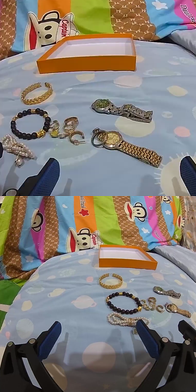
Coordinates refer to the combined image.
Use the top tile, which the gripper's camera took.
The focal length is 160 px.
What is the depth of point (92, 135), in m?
0.18
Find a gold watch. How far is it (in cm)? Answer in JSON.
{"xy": [127, 147], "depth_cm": 16.4}
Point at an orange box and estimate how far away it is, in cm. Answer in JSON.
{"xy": [86, 63], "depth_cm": 29.9}
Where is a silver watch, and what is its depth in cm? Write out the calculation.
Pixel: (122, 110)
Edges: (92, 103), (152, 116)
Size in pixels = √((152 - 92)² + (116 - 103)²) = 61 px
Physical size ≈ 8.3 cm
Distance from the camera = focal length · physical size / size in pixels = 160 · 8.3 / 61 = 21.8 cm
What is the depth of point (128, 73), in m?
0.30
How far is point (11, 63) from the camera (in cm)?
37.6
